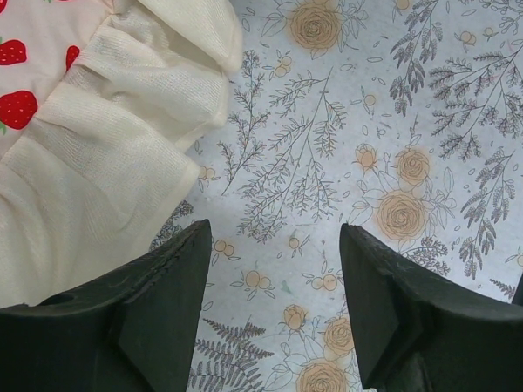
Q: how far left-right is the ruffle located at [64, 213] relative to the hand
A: left 8.7 cm
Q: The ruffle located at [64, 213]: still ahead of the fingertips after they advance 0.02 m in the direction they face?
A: nope
